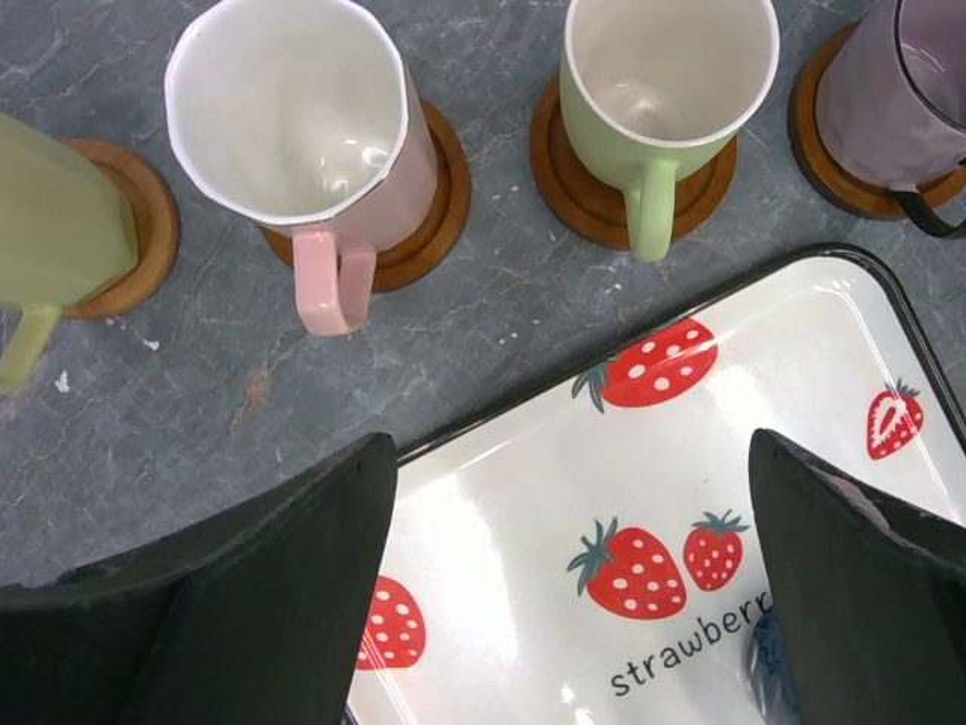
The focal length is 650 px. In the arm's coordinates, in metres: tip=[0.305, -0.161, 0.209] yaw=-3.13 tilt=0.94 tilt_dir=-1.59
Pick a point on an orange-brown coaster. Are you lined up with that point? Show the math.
Orange-brown coaster: at (587, 204)
Spot straight below the gripper: (554, 421)
Gap right in the picture ≈ 0.017 m
Gap up in the picture ≈ 0.112 m
Picture right, in the arm's axes = (cos(yaw), sin(yaw)) = (cos(-3.13), sin(-3.13)) = (-1.000, -0.012)
Picture up, in the arm's axes = (-sin(yaw), cos(yaw)) = (0.012, -1.000)
Move = gap right × picture right + gap up × picture up = 0.017 × (-1.000, -0.012) + 0.112 × (0.012, -1.000) = (-0.016, -0.112) m
New position = tip + move = (0.305, -0.161) + (-0.016, -0.112) = (0.289, -0.273) m
Length of the move = √((-0.016)² + (-0.112)²) = 0.113 m
Lined up (within 0.02 m)? 0.113 ≥ 0.02, so no
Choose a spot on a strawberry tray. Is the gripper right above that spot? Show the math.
Strawberry tray: at (569, 603)
Spot straight below the gripper: (554, 421)
Gap right in the picture ≈ 0.009 m
Gap up in the picture ≈ -0.095 m
Picture right, in the arm's axes = (cos(yaw), sin(yaw)) = (cos(-3.13), sin(-3.13)) = (-1.000, -0.012)
Picture up, in the arm's axes = (-sin(yaw), cos(yaw)) = (0.012, -1.000)
Move = gap right × picture right + gap up × picture up = 0.009 × (-1.000, -0.012) + (-0.095) × (0.012, -1.000) = (-0.010, 0.095) m
New position = tip + move = (0.305, -0.161) + (-0.010, 0.095) = (0.295, -0.066) m
Length of the move = √((-0.010)² + 0.095²) = 0.096 m
Lined up (within 0.02 m)? 0.096 ≥ 0.02, so no
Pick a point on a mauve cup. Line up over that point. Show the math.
Mauve cup: at (956, 74)
Spot straight below the gripper: (554, 421)
Gap right in the picture ≈ 0.208 m
Gap up in the picture ≈ 0.179 m
Picture right, in the arm's axes = (cos(yaw), sin(yaw)) = (cos(-3.13), sin(-3.13)) = (-1.000, -0.012)
Picture up, in the arm's axes = (-sin(yaw), cos(yaw)) = (0.012, -1.000)
Move = gap right × picture right + gap up × picture up = 0.208 × (-1.000, -0.012) + 0.179 × (0.012, -1.000) = (-0.206, -0.181) m
New position = tip + move = (0.305, -0.161) + (-0.206, -0.181) = (0.099, -0.342) m
Length of the move = √((-0.206)² + (-0.181)²) = 0.274 m
Lined up before the move (within 0.02 m)? 0.274 ≥ 0.02, so no
